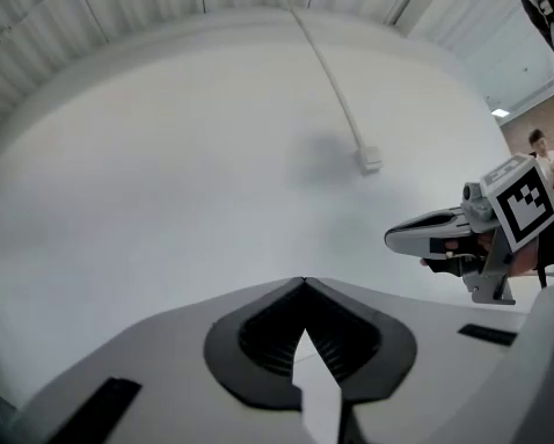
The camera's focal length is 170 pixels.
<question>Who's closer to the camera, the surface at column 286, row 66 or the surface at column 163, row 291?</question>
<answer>The nearer to the camera, of the surface at column 286, row 66 and the surface at column 163, row 291, is the surface at column 163, row 291.</answer>
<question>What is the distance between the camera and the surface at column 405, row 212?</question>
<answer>The distance from the camera to the surface at column 405, row 212 is 54 centimeters.</answer>
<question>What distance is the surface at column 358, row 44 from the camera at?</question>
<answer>The photo places the surface at column 358, row 44 at a depth of 59 centimeters.</answer>
